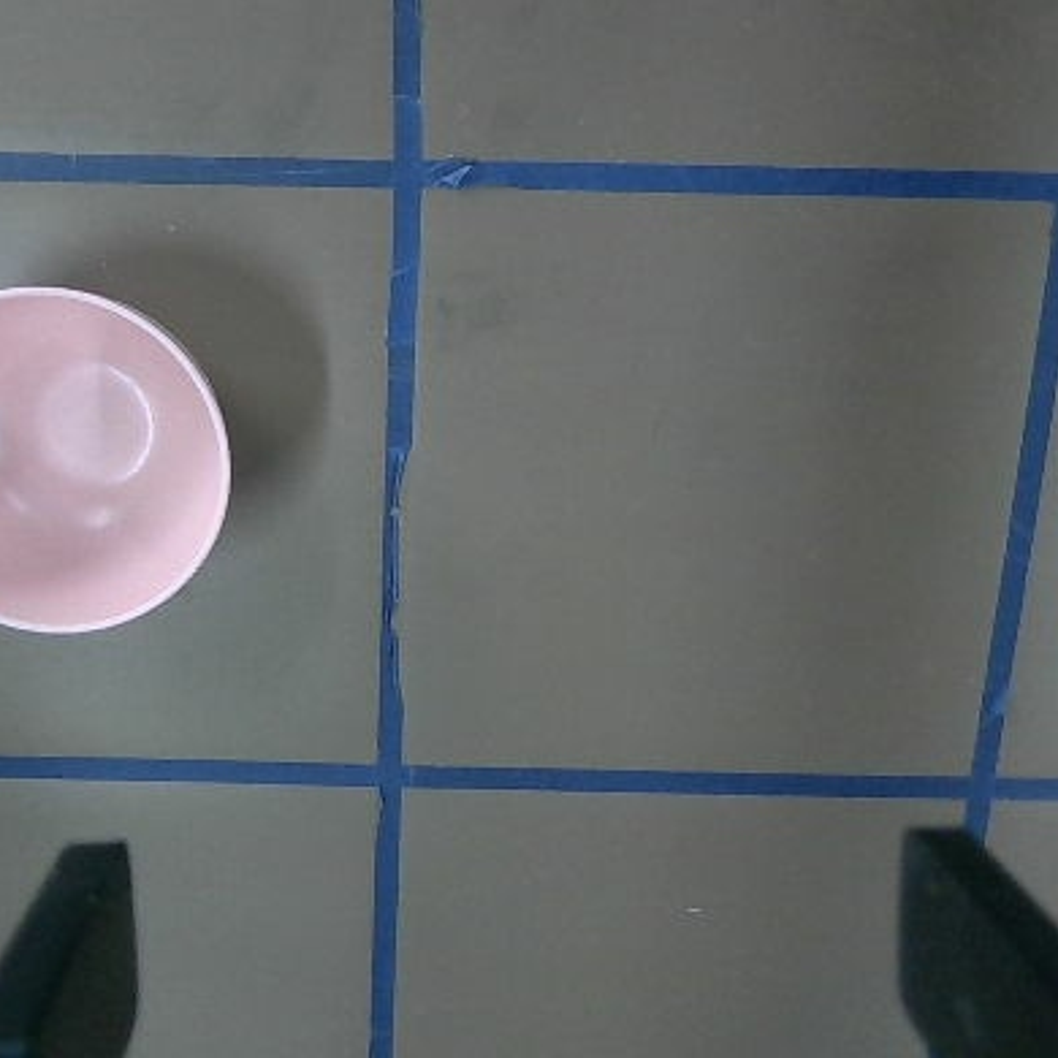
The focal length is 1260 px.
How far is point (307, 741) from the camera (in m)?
0.497
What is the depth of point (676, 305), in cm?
45.4
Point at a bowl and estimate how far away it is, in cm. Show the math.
Position in the image: (44, 432)
Edge pixels: (48, 288), (48, 630)
Size in the image = 630 − 288 = 342 px
True size ≈ 11.6 cm
Depth = focal length × true size ÷ size in the image = 1260 × 11.6 ÷ 342 = 42.7 cm
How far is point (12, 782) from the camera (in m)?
0.504
